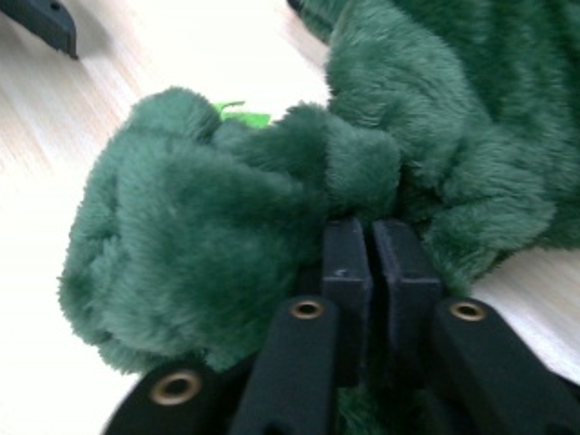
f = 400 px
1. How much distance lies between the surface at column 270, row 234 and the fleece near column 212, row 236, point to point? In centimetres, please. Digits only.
1.2
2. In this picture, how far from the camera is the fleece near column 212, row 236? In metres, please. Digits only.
0.078
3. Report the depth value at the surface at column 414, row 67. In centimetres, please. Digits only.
8.5
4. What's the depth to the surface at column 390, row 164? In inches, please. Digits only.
3.5
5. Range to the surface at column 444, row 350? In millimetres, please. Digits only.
61
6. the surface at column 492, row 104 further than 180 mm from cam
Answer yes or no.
No.
